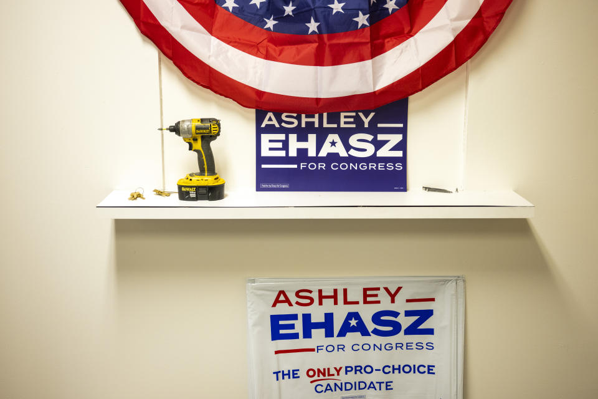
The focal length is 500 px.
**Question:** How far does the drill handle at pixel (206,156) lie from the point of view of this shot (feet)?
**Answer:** 5 feet

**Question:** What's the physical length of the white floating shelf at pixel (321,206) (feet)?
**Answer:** 4 feet

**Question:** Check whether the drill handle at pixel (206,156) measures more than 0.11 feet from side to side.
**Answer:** yes

